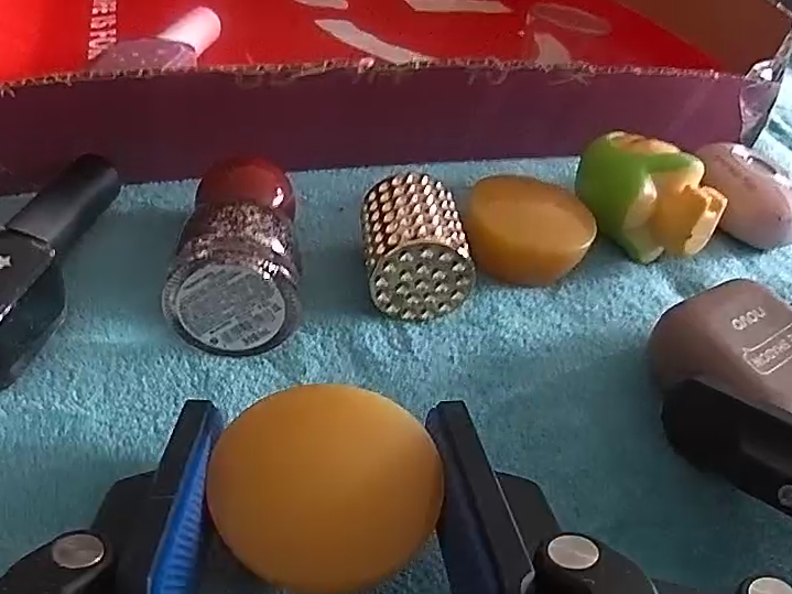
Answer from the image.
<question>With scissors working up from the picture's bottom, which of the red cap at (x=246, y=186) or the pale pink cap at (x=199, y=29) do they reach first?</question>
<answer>the red cap</answer>
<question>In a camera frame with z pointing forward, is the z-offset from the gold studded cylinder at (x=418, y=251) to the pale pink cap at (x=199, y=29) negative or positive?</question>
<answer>positive</answer>
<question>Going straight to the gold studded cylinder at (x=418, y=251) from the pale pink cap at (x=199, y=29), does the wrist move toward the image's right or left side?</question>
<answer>right</answer>
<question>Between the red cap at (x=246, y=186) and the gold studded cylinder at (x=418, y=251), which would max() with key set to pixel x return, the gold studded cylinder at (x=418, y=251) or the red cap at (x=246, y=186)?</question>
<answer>the gold studded cylinder</answer>
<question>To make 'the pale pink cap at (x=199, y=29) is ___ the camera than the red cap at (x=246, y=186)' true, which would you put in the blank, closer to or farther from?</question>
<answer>farther from</answer>
